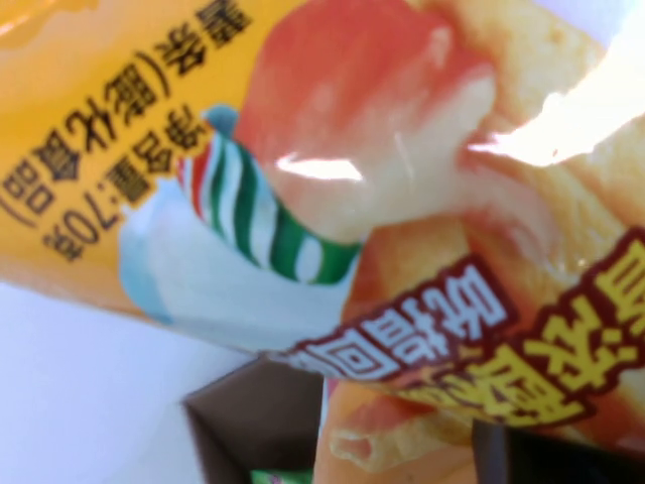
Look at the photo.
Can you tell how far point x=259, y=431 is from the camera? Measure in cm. about 51.9 centimeters
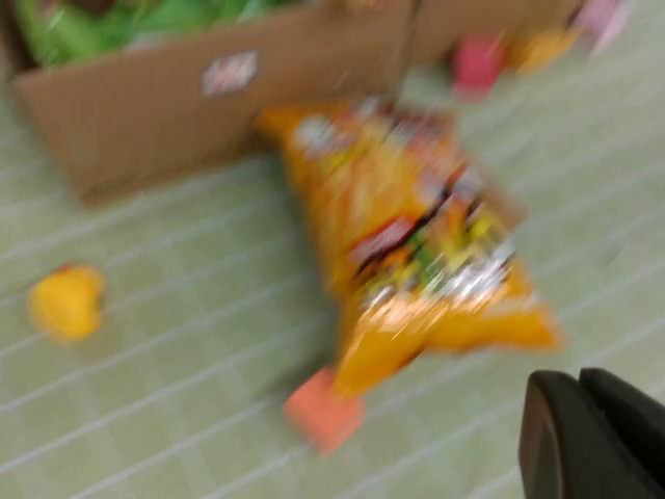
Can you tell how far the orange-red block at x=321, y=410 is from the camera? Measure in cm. about 40.8 centimeters
